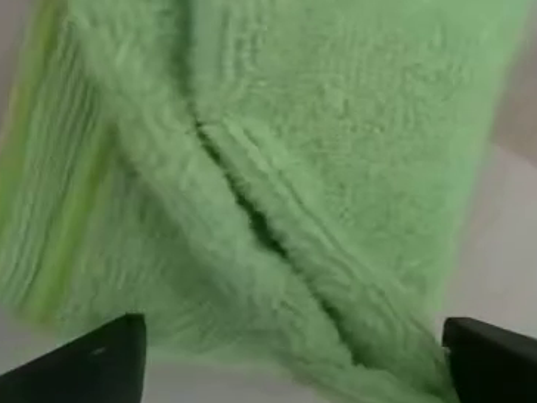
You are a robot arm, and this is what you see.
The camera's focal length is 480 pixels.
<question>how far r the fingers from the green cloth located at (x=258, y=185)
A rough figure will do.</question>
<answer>The distance separating the green cloth located at (x=258, y=185) from the fingertips is 4 cm.</answer>
